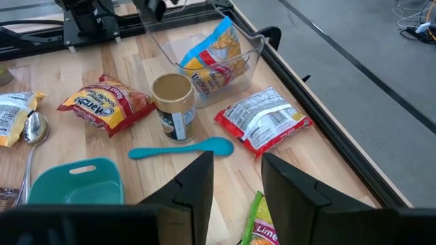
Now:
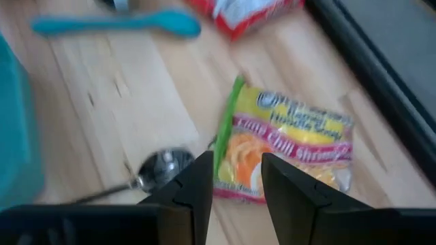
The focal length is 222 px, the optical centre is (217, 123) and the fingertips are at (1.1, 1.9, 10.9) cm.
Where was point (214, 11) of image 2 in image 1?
[242, 137]
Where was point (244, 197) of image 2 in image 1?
out of view
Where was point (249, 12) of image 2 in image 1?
[268, 138]
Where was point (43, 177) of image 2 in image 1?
out of view
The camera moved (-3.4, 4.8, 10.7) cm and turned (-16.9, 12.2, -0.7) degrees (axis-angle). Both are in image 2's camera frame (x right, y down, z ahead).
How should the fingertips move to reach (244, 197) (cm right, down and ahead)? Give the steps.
In image 1: out of view, so can't triangulate
Depth by eye ≈ 18.8 cm
Right of the camera = (x - centre x) * depth / focal length = (244 - 217) * 18.8 / 222 = 2.3 cm
Down from the camera = (y - centre y) * depth / focal length = (197 - 123) * 18.8 / 222 = 6.3 cm
Offset = (right, down, depth) - fingertips = (2.3, 6.3, 18.8) - (1.1, 1.9, 10.9) = (1.2, 4.4, 7.9) cm
Between the fingers? no
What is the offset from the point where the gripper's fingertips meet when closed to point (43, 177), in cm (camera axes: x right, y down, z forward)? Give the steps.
In image 1: out of view, so can't triangulate
Depth by eye ≈ 18.0 cm
Right of the camera ≈ -14.3 cm
Down from the camera ≈ 4.5 cm
Offset = (right, down, depth) - fingertips = (-14.3, 4.5, 18.0) - (1.1, 1.9, 10.9) = (-15.4, 2.6, 7.1) cm
Between the fingers? no
